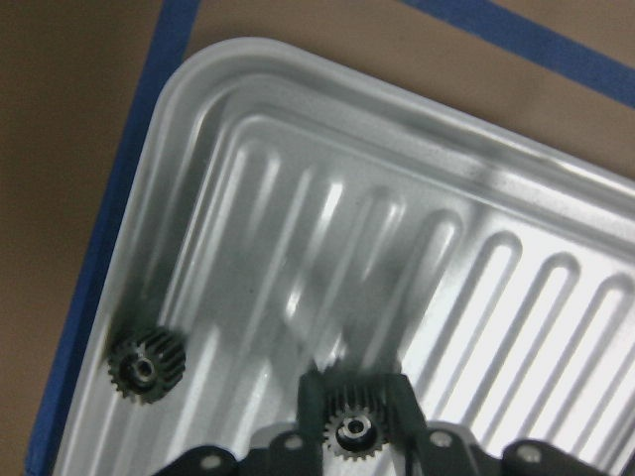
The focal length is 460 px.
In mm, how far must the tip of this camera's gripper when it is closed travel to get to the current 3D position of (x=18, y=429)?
120

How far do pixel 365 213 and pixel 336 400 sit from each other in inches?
2.34

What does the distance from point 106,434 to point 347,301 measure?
9.5 cm

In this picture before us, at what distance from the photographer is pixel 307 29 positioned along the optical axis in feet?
0.432

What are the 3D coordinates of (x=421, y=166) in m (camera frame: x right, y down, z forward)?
(0.030, -0.021, 0.138)

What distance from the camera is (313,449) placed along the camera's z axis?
111 mm

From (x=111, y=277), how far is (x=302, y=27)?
0.093m

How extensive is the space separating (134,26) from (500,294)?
0.448 ft

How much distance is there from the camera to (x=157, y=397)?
14.0 cm

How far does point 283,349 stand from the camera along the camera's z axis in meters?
0.152

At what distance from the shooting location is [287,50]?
12.0 centimetres

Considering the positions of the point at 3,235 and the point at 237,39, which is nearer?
the point at 237,39

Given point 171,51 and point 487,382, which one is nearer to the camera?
point 171,51

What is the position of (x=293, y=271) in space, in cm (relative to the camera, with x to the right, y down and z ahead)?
(-0.8, 1.0, 14.6)

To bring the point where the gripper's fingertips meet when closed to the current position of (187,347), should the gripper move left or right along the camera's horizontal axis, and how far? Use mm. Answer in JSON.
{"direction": "left", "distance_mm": 55}

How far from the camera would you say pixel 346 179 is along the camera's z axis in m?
0.139

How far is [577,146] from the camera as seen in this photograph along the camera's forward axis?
0.453 feet

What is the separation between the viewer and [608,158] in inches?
5.46

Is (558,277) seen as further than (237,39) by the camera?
Yes

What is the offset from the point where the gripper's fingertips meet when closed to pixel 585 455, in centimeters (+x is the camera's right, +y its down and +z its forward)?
(8.1, 1.9, 0.0)

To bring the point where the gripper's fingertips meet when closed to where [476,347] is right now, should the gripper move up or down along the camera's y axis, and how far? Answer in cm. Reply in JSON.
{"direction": "up", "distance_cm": 2.2}

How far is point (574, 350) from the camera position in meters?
0.151

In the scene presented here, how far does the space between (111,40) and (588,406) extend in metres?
0.191

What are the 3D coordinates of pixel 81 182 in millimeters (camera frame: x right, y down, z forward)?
(-74, -17, 143)

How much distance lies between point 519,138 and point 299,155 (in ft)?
0.212
